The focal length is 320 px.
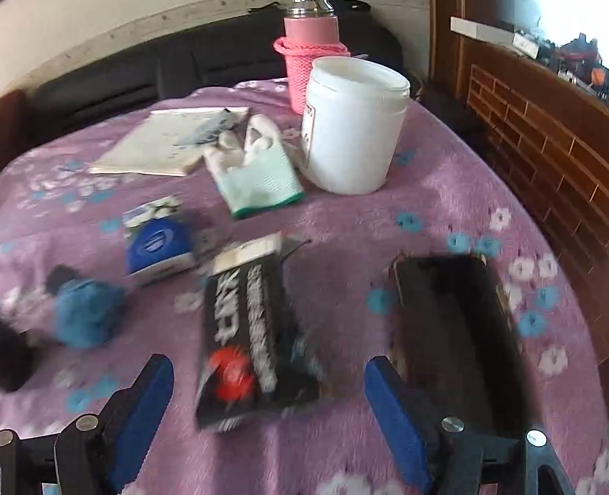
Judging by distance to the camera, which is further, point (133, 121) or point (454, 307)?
point (133, 121)

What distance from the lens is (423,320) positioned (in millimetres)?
182

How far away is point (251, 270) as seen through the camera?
0.174 metres

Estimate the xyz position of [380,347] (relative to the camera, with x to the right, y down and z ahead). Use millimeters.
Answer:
(47, 59, 179)

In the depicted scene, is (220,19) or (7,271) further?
(220,19)

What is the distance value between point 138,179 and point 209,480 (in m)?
0.329

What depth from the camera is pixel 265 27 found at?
111.1 centimetres

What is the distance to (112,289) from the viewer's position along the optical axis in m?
0.190

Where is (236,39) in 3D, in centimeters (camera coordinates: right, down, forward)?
(-25.6, -89.3, 111.8)

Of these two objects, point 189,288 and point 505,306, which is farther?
point 189,288

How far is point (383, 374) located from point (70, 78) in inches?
69.12

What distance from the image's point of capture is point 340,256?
0.229m

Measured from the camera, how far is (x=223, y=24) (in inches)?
43.70

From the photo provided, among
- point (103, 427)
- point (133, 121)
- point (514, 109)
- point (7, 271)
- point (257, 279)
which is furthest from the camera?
point (514, 109)

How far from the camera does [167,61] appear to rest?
1.110m

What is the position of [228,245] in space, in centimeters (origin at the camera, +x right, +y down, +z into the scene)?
(-5.9, -0.2, 24.1)

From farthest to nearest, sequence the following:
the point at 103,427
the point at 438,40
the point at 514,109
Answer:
the point at 438,40 → the point at 514,109 → the point at 103,427

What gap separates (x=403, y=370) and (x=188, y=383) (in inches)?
5.02

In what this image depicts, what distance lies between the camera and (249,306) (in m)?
0.158

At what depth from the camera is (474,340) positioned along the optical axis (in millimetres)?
168

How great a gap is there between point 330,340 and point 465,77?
125.5cm

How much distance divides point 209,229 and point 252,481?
194 mm

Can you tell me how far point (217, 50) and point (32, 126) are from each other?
41.10 inches
